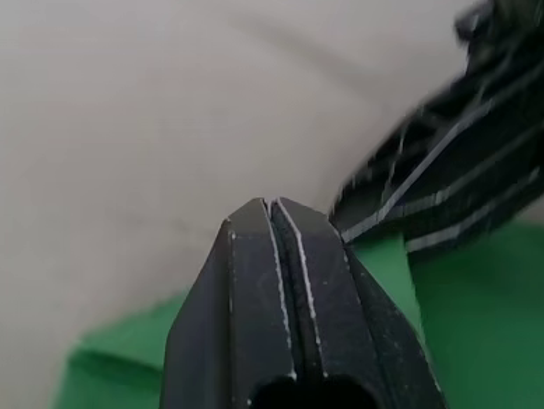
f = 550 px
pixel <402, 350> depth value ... 6.4 cm
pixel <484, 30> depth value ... 14.3 cm
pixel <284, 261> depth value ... 7.2 cm
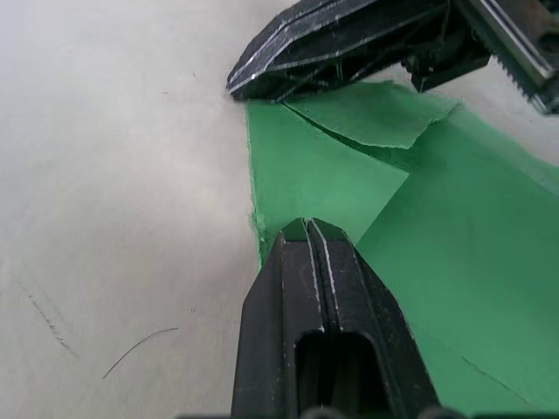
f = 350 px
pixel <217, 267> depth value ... 9.5 cm
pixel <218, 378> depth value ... 8.2 cm
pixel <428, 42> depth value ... 10.8 cm
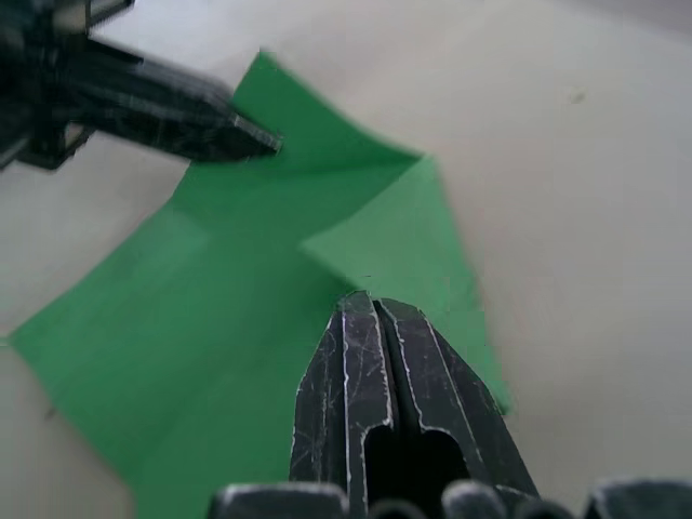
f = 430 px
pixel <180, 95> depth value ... 14.3 cm
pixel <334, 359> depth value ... 6.9 cm
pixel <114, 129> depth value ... 14.4 cm
